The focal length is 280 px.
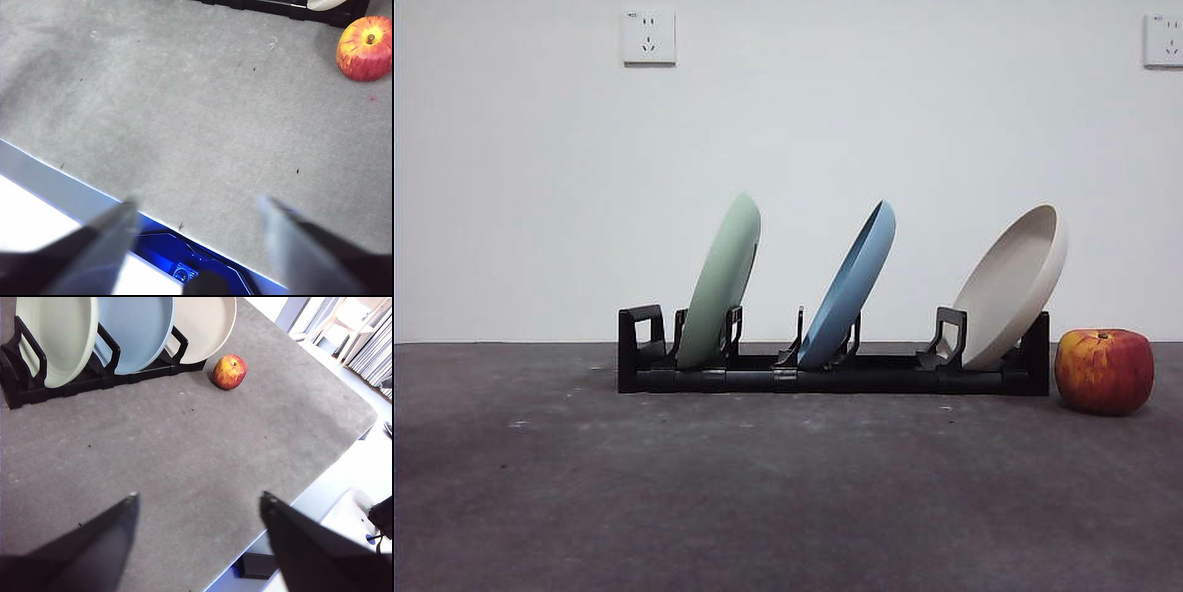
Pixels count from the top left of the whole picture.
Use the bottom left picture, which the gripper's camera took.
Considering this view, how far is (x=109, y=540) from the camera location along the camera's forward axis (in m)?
0.10

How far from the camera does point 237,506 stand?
44.4 centimetres

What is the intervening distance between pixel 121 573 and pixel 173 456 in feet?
1.14

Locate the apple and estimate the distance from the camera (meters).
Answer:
(229, 371), 0.591 meters

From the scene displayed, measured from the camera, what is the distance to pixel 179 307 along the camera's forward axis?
0.62 m

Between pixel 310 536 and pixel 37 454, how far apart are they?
388 millimetres

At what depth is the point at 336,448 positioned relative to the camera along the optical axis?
65.4 cm

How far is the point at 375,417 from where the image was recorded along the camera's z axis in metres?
0.83

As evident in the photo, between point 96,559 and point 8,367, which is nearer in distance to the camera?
point 96,559

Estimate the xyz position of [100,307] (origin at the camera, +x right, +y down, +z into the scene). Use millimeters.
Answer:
(-189, -259, 530)

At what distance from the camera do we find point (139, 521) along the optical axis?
370mm

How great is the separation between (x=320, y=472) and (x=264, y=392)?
238 mm

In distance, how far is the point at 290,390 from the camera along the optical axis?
0.74 metres

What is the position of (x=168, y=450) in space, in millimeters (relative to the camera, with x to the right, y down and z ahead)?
(-53, 10, 462)

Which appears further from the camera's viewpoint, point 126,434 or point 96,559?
point 126,434

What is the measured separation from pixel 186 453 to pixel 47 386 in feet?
0.78

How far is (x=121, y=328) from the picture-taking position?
51.9 centimetres

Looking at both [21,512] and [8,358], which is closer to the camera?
[21,512]

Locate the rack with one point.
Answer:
(73, 379)

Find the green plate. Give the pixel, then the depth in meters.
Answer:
[55,337], 0.438 meters
